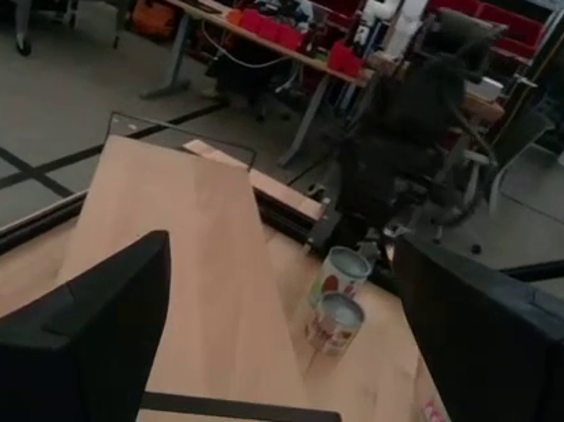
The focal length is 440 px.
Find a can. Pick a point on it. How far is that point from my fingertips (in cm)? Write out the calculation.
Where the fingertips would meet: at (292, 257), depth ~ 11.0 cm
Can: at (335, 324), depth ~ 56.6 cm
Forward = object depth - fingertip depth = 56.6 - 11.0 = 45.6 cm
Right of the fingertips ~ 9.7 cm
Down from the fingertips ~ 16.5 cm
Distance = sqrt(forward**2 + right**2 + down**2) = sqrt(45.6**2 + 9.7**2 + 16.5**2) = 49.5 cm
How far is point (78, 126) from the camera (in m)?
2.75
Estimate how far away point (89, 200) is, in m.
0.45
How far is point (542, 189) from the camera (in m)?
4.75
